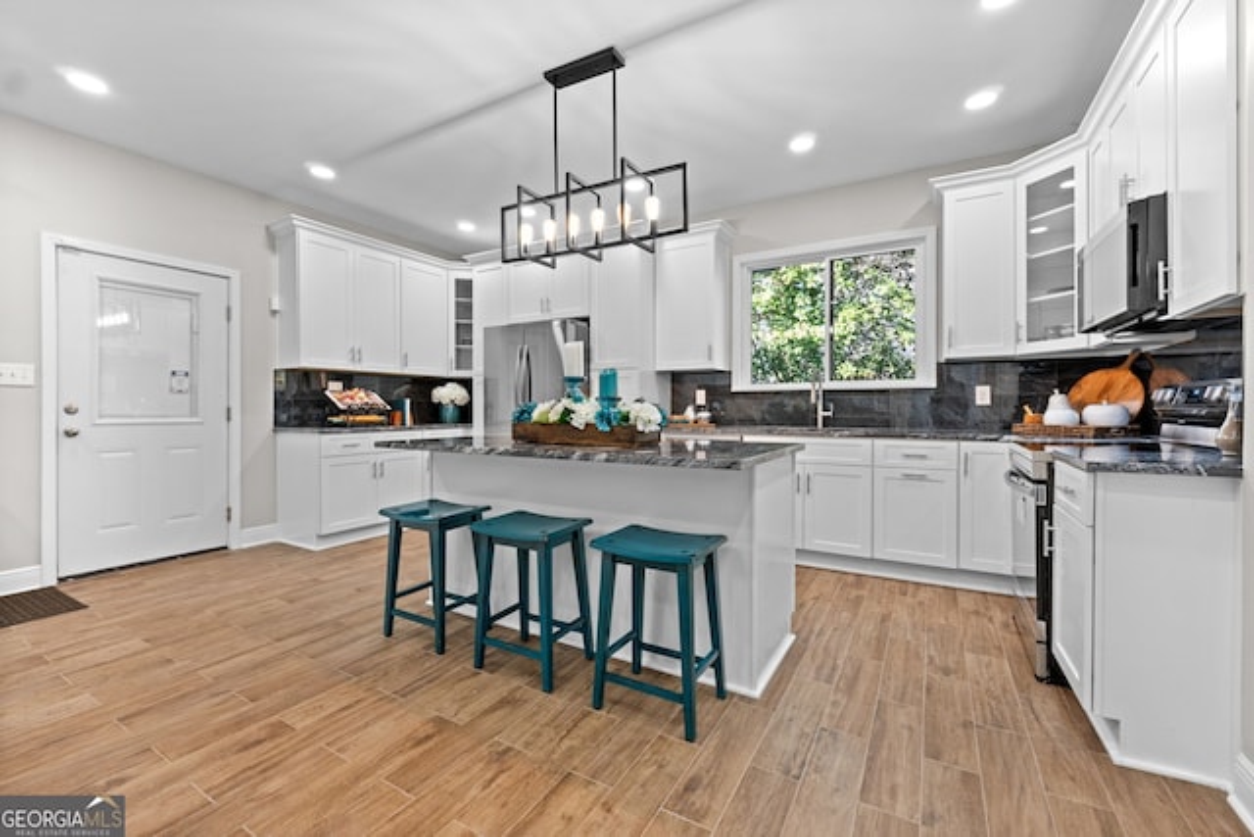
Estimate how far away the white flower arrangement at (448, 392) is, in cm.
557.2
